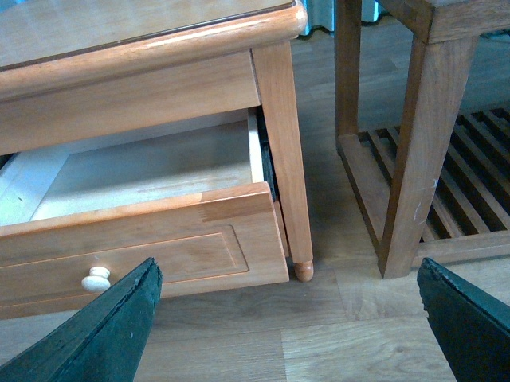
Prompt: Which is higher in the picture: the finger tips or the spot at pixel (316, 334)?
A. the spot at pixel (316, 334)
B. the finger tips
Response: B. the finger tips

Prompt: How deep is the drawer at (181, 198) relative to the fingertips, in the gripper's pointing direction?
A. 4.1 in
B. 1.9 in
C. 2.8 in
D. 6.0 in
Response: D. 6.0 in

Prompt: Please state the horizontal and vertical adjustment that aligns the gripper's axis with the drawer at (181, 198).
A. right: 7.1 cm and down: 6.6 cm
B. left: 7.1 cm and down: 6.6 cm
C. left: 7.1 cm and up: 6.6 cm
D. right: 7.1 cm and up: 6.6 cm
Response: B. left: 7.1 cm and down: 6.6 cm

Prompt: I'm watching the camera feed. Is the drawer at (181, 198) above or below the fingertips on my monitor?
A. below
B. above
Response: B. above

